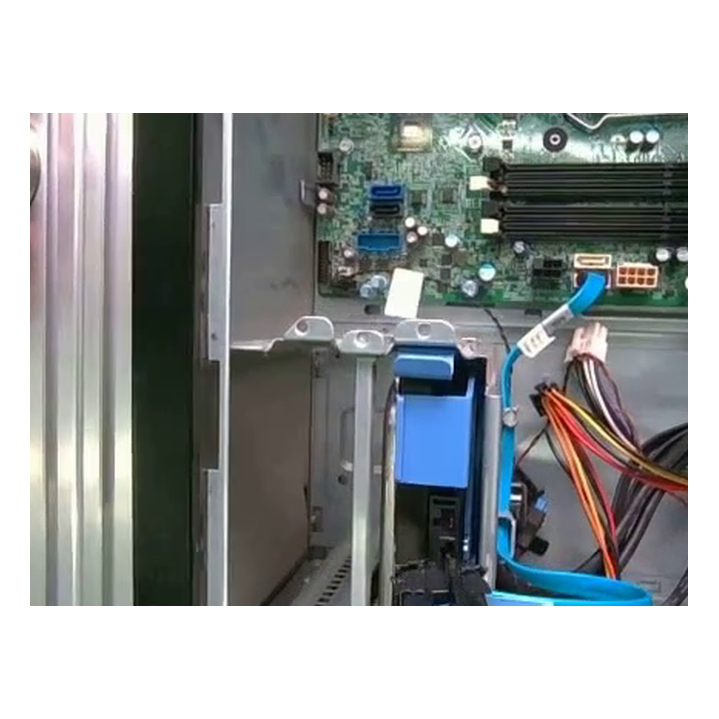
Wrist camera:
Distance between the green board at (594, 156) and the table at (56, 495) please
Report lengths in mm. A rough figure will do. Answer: 372 mm
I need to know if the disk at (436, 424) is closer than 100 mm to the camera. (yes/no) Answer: No
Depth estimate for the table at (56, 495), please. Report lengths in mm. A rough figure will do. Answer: 394 mm
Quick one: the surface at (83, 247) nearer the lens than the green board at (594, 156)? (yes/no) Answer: No
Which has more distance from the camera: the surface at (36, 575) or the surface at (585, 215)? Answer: The surface at (36, 575)
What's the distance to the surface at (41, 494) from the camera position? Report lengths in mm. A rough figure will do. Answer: 397 mm
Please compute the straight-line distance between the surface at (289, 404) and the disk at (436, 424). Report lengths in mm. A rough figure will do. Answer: 141 mm
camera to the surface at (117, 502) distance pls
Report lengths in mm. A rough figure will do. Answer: 384 mm
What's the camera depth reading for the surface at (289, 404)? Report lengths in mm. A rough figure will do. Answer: 305 mm
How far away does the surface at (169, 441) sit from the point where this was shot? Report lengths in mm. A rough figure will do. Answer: 178 mm
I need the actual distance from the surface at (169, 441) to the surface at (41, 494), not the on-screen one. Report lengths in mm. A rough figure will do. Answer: 271 mm
